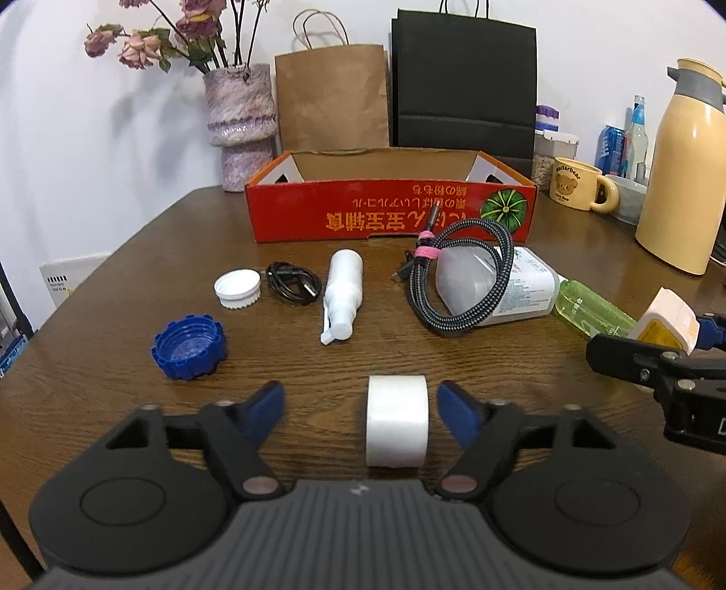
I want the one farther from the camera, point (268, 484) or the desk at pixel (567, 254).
desk at pixel (567, 254)

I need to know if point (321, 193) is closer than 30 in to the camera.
yes

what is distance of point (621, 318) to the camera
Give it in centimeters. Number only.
20.1

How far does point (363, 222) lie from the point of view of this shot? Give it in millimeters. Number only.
366

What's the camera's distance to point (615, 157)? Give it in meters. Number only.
0.563

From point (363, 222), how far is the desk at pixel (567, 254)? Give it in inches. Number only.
9.8

